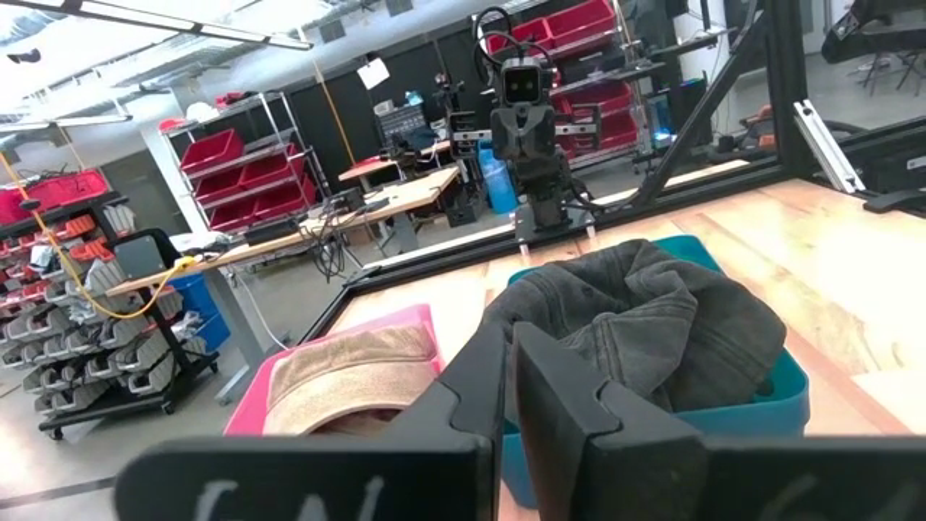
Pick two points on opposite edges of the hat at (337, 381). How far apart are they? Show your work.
Physical size ≈ 14.9 cm
Edges: (268, 399), (435, 356)
Size in the image = √((435 - 268)² + (399 - 356)²) = 172 px
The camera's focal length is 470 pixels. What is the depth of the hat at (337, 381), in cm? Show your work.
Depth = focal length × physical size / size in the image = 470 × 14.9 / 172 = 40.7 cm
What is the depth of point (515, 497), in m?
0.29
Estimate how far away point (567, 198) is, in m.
0.79
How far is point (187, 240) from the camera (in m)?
2.66
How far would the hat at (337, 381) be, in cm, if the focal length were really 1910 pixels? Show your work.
Depth = focal length × physical size / size in the image = 1910 × 14.9 / 172 = 165.5 cm
